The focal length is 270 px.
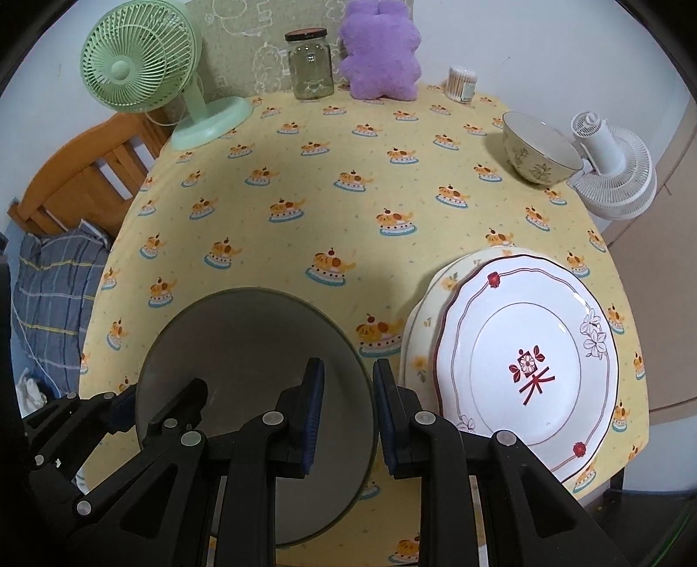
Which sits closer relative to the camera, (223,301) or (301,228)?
(223,301)

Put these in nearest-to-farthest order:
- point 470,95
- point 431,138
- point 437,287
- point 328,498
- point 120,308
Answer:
1. point 328,498
2. point 437,287
3. point 120,308
4. point 431,138
5. point 470,95

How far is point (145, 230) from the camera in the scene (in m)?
0.276

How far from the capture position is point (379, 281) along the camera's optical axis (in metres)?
0.228

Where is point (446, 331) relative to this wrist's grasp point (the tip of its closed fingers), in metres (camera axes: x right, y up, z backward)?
(0.061, 0.016, -0.029)

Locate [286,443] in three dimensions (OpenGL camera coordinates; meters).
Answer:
(-0.018, -0.044, -0.072)

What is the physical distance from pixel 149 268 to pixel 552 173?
48.8cm

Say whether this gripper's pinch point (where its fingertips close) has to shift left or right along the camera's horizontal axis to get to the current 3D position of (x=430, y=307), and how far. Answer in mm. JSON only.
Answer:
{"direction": "right", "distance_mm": 55}

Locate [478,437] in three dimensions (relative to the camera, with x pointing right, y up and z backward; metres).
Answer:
(0.043, -0.045, -0.071)

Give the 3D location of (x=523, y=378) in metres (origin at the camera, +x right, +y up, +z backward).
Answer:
(0.132, -0.060, -0.163)

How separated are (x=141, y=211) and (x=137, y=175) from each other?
40.3cm

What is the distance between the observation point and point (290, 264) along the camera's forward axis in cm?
24.0

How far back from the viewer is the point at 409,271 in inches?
9.08

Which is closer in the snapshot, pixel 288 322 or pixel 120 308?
pixel 288 322

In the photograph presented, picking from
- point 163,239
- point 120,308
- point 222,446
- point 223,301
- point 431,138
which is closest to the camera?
point 222,446

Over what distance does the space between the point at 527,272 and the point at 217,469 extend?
22.2cm

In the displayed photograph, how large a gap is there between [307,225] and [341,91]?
34.5 centimetres

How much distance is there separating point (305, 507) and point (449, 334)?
0.129m

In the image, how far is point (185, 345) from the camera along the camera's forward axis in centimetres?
13.0

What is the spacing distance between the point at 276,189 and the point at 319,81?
259 millimetres

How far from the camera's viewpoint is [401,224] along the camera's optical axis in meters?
0.252

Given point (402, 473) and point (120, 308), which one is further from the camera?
point (120, 308)

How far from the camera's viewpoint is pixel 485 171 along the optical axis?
28.5cm

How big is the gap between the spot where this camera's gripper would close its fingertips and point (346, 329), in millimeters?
84

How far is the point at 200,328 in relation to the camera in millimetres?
133

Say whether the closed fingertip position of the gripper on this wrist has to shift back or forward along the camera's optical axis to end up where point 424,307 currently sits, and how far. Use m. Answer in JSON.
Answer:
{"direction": "forward", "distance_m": 0.046}

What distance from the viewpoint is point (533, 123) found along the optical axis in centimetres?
25.1
